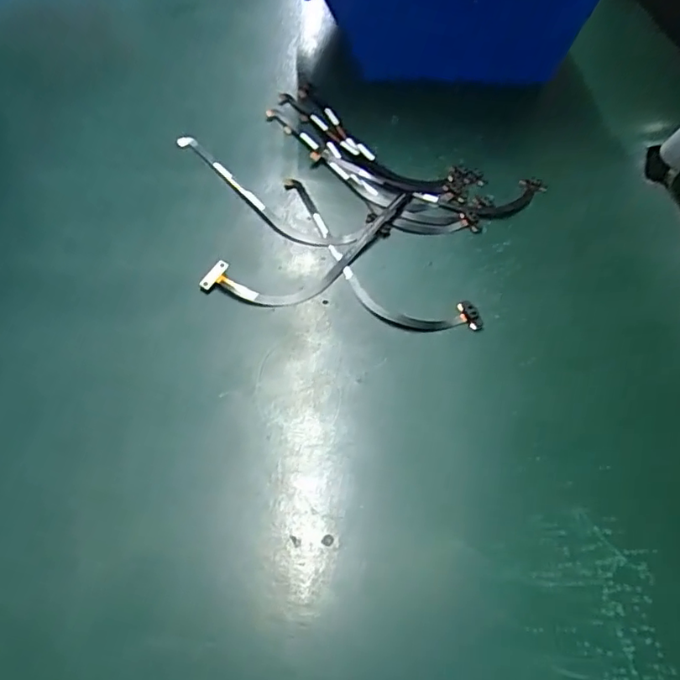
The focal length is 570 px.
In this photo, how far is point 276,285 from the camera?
0.591ft

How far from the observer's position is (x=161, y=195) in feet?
0.67

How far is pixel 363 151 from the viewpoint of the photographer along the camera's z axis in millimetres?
219

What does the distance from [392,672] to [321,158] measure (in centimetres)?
36.6

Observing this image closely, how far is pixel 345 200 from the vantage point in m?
0.20

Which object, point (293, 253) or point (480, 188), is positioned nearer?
point (293, 253)

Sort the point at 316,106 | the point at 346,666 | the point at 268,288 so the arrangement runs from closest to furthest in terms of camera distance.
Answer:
the point at 268,288
the point at 316,106
the point at 346,666

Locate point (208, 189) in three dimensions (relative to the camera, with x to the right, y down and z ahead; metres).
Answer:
(-0.047, -0.054, 0.205)

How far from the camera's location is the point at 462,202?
0.21m

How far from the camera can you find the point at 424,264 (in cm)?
19.2

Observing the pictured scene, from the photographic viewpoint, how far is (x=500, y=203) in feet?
0.69

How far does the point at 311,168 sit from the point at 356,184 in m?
0.02

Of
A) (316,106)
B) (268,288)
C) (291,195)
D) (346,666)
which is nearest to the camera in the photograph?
(268,288)

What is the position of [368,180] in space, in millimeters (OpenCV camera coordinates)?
(11, -59, 212)

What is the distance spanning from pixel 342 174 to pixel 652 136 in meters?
0.12

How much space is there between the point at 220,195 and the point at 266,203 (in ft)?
0.06

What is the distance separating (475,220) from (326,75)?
14.0 cm

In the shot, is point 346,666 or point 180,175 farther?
point 346,666

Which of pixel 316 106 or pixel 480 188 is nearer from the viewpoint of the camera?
pixel 480 188

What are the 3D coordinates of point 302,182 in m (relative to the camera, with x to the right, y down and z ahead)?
(-0.014, -0.058, 0.210)

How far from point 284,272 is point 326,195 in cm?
4.1

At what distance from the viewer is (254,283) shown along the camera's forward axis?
17.7 centimetres

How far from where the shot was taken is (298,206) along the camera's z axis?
20.1 cm
